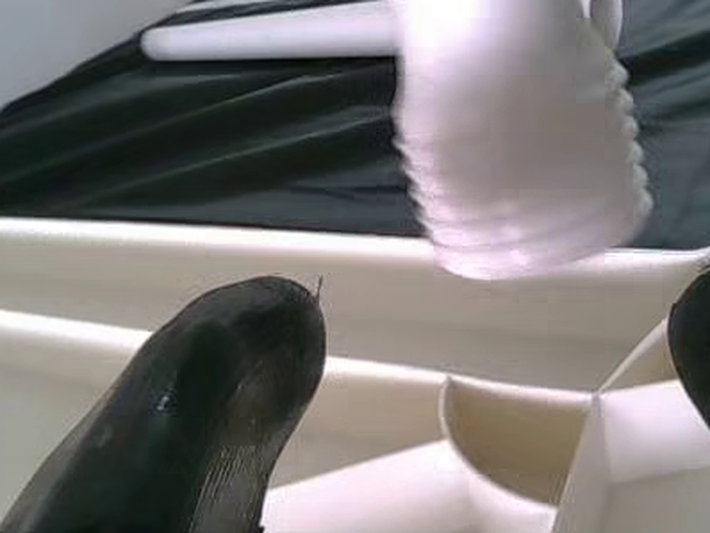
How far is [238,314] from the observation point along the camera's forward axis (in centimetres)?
8.4

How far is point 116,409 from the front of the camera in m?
0.068

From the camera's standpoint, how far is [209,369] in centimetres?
7.4

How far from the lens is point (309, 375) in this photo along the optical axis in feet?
0.320

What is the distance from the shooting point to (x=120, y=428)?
2.61 inches

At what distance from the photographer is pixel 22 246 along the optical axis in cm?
30.5

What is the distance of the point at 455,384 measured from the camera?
0.153 metres

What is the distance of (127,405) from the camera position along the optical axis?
0.069 m

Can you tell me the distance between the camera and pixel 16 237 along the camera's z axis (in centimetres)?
30.5
